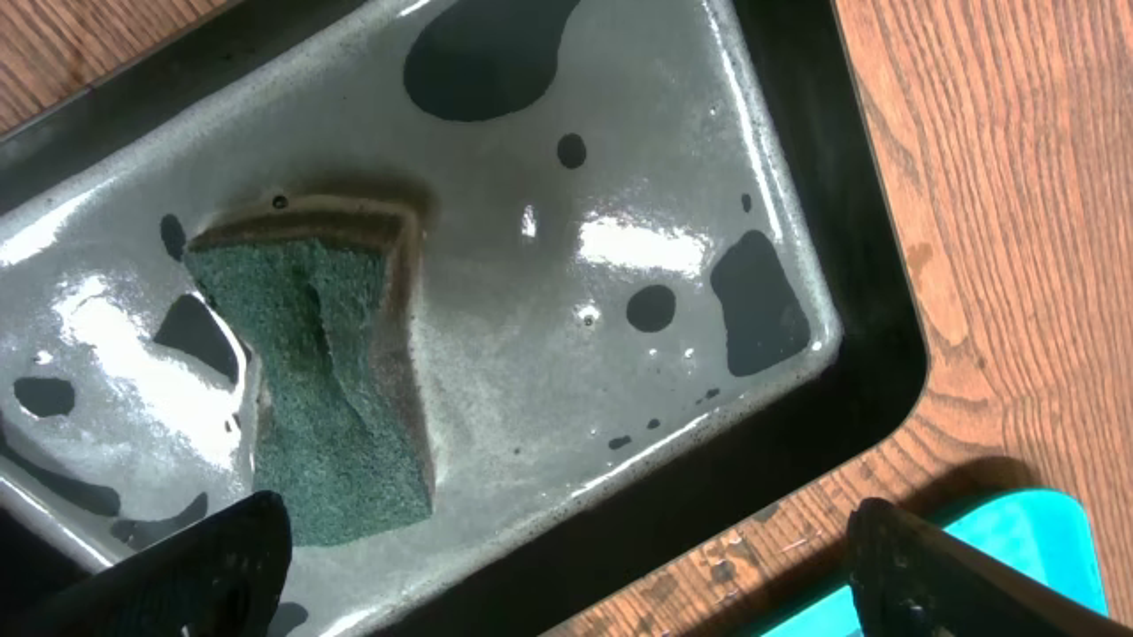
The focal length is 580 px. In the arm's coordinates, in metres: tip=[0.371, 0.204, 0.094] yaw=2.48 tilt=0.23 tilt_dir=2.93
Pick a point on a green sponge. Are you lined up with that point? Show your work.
Green sponge: pixel (328, 390)
Going straight down, the gripper lands at: (505, 325)
Error right in the picture ~ -0.048 m
Error up in the picture ~ -0.005 m
Picture right, in the arm's axes = (cos(yaw), sin(yaw)) = (cos(2.48), sin(2.48)) = (-0.789, 0.614)
Picture up, in the arm's axes = (-sin(yaw), cos(yaw)) = (-0.614, -0.789)
Move = error right * picture right + error up * picture up = -0.048 * (-0.789, 0.614) + (-0.005) * (-0.614, -0.789) = (0.041, -0.026) m
Goal = tip + move = (0.371, 0.204) + (0.041, -0.026) = (0.412, 0.178) m
Length of the move = sqrt(0.041**2 + (-0.026)**2) = 0.049 m
Lined up (within 0.02 m)? 0.049 >= 0.02, so no
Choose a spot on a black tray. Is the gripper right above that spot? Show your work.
Black tray: pixel (585, 337)
Going straight down, the gripper lands at: (505, 325)
Error right in the picture ~ 0.026 m
Error up in the picture ~ -0.006 m
Picture right, in the arm's axes = (cos(yaw), sin(yaw)) = (cos(2.48), sin(2.48)) = (-0.789, 0.614)
Picture up, in the arm's axes = (-sin(yaw), cos(yaw)) = (-0.614, -0.789)
Move = error right * picture right + error up * picture up = 0.026 * (-0.789, 0.614) + (-0.006) * (-0.614, -0.789) = (-0.017, 0.021) m
Goal = tip + move = (0.371, 0.204) + (-0.017, 0.021) = (0.354, 0.225) m
Length of the move = sqrt((-0.017)**2 + 0.021**2) = 0.027 m
Lined up (within 0.02 m)? 0.027 >= 0.02, so no
